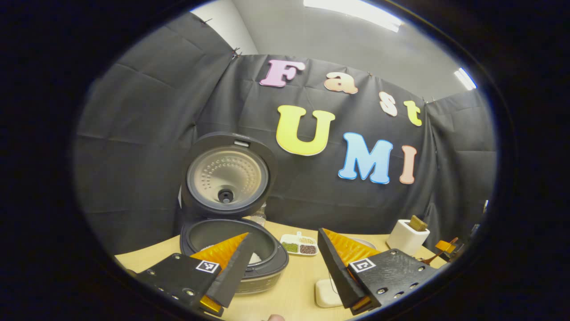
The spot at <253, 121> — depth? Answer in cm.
85.5 cm
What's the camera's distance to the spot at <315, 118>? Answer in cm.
86.2 cm
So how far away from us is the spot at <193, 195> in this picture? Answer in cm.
30.7 cm
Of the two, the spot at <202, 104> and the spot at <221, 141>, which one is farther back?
The spot at <202, 104>
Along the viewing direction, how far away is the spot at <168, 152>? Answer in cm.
60.4 cm
